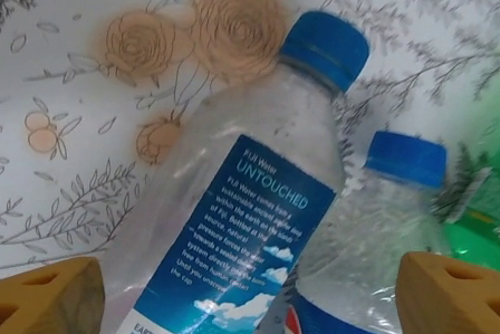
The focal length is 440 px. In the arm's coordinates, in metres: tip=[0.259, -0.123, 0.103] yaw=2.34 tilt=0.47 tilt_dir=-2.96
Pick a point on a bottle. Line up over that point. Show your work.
Bottle: at (196, 266)
Spot straight below the gripper: (214, 224)
Error right in the image ≈ -0.005 m
Error up in the image ≈ -0.012 m
Image right, in the arm's axes = (cos(yaw), sin(yaw)) = (cos(2.34), sin(2.34)) = (-0.696, 0.718)
Image up, in the arm's axes = (-sin(yaw), cos(yaw)) = (-0.718, -0.696)
Move = error right * image right + error up * image up = -0.005 * (-0.696, 0.718) + (-0.012) * (-0.718, -0.696) = (0.012, 0.005) m
Target = tip + move = (0.259, -0.123) + (0.012, 0.005) = (0.271, -0.118) m
Distance to move = sqrt(0.012^2 + 0.005^2) = 0.013 m
Lined up to begin with (within 0.02 m)? 0.013 < 0.02, so yes
